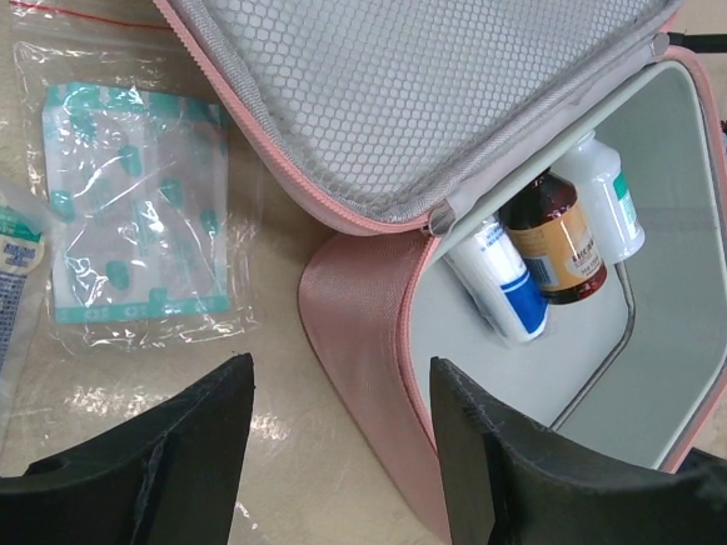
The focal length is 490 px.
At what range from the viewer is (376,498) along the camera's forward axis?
0.906 feet

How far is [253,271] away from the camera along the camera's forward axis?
0.735 feet

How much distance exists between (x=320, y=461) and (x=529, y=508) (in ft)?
0.691

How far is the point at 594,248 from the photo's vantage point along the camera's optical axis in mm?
284

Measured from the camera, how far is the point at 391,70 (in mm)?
169

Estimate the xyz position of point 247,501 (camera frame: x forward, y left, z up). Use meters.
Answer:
(0.232, 0.056, -0.111)

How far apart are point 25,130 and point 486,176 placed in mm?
167

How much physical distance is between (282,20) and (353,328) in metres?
0.112

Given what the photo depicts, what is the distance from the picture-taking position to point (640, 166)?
0.320 metres

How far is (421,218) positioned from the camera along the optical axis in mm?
171

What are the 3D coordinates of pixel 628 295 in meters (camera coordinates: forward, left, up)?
(0.374, -0.205, -0.018)

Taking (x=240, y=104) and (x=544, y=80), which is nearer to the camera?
(x=240, y=104)

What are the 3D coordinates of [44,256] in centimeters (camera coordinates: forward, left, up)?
(17.6, 11.5, 0.6)

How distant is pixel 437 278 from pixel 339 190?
132 millimetres

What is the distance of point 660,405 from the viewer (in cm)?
33.2

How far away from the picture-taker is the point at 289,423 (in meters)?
0.241

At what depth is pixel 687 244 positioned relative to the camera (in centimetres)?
32.1

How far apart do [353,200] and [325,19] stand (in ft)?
0.191

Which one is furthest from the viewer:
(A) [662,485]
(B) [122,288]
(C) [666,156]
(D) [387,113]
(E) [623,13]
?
(C) [666,156]

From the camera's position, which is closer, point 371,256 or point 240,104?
point 240,104

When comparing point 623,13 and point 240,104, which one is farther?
point 623,13

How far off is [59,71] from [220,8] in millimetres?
75

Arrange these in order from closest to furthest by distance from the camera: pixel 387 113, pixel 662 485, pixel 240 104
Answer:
pixel 662 485, pixel 240 104, pixel 387 113
